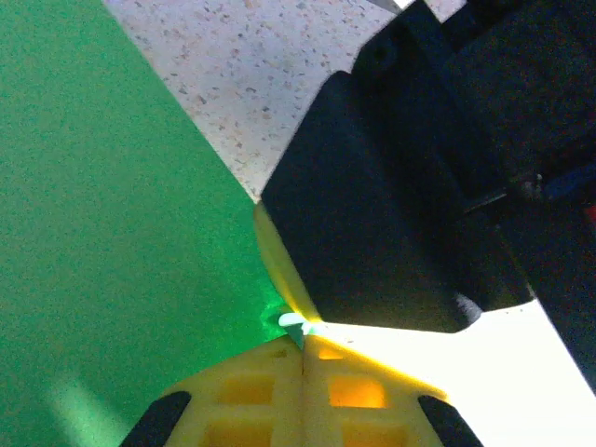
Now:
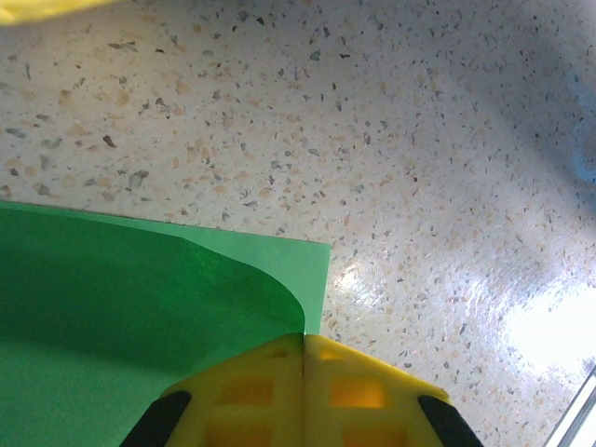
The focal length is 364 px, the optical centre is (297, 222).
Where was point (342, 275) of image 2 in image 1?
hidden
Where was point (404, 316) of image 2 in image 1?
hidden
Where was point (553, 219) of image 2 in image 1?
out of view
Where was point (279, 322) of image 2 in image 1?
hidden
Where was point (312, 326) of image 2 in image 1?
hidden
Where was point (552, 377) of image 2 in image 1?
out of view
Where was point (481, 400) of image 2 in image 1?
out of view
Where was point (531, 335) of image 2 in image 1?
out of view
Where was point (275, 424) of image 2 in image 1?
on the gripper
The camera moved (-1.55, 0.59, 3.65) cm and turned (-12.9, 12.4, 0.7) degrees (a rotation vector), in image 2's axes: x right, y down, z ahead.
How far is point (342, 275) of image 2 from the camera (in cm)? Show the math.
Match in image 1: hidden, so can't triangulate
Estimated depth ≈ 13.2 cm
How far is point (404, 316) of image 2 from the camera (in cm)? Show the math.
Match in image 1: hidden, so can't triangulate
Estimated depth ≈ 14.6 cm
